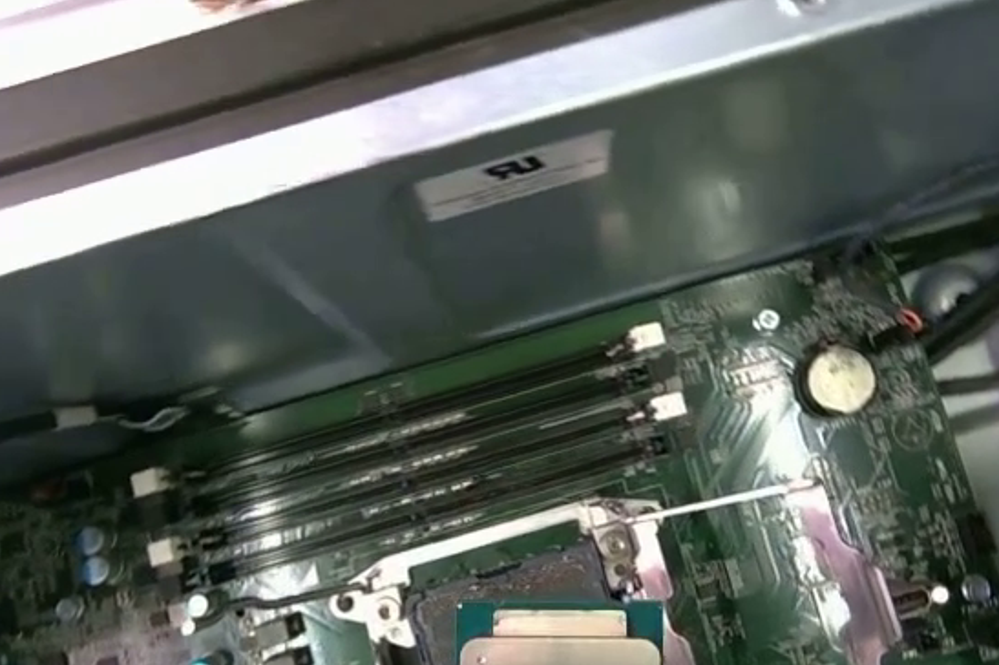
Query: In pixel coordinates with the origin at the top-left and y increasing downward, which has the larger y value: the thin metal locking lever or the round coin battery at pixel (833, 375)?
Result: the thin metal locking lever
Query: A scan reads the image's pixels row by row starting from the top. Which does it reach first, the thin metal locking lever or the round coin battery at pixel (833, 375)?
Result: the round coin battery
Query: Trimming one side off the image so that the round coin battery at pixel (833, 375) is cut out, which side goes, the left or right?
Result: right
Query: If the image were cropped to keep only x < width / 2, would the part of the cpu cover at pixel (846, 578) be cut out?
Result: yes
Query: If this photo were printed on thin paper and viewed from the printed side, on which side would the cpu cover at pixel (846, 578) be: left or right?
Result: right
